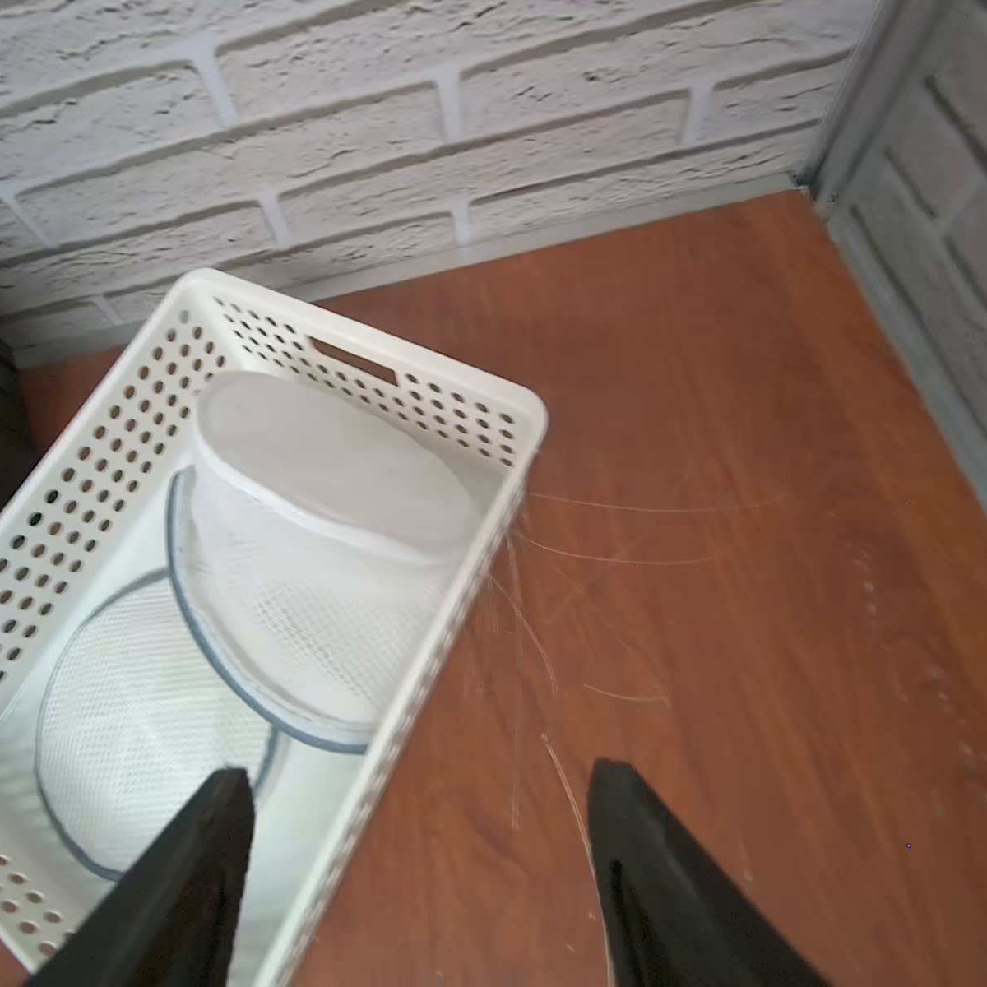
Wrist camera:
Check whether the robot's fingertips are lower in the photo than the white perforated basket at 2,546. yes
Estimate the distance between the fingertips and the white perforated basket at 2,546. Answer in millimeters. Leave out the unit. 323
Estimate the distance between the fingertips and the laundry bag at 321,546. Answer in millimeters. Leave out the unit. 176
